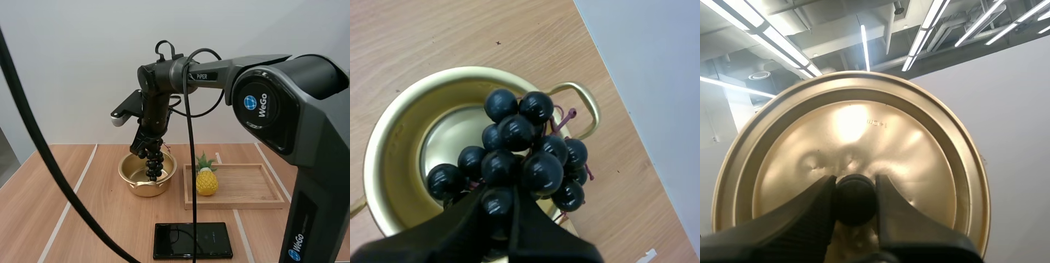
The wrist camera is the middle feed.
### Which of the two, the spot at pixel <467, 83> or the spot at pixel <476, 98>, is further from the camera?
spot at pixel <476, 98>

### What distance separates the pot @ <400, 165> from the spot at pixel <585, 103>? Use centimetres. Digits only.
16.7

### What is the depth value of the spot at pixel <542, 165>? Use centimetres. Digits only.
10.4

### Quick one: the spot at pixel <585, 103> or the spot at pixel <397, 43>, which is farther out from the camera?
spot at pixel <397, 43>

